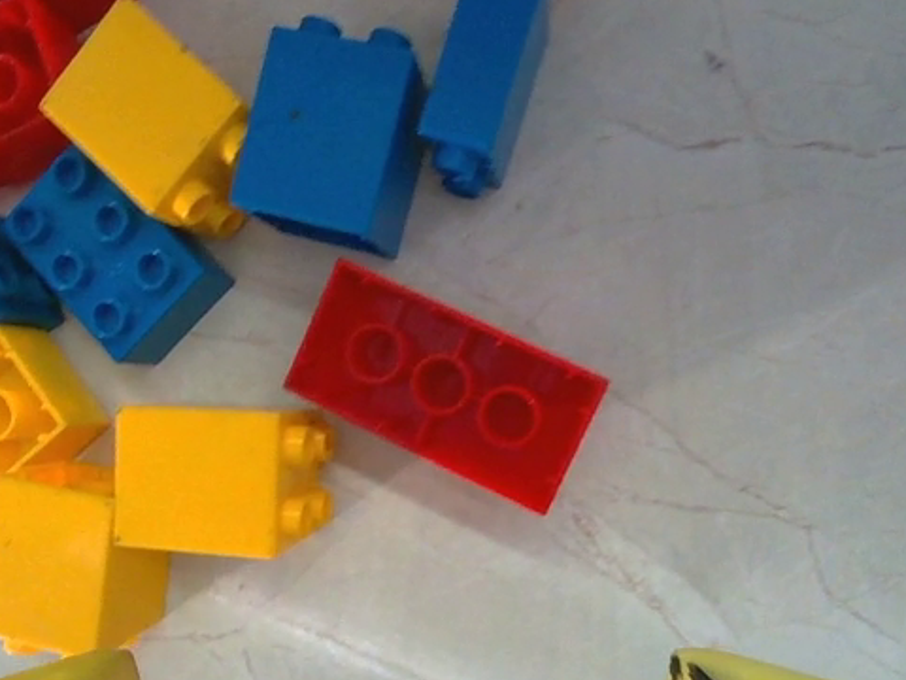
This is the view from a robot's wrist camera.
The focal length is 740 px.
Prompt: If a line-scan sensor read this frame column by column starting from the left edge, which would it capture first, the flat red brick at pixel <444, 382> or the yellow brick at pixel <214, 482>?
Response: the yellow brick

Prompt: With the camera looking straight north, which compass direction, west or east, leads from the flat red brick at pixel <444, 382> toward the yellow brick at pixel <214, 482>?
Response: west

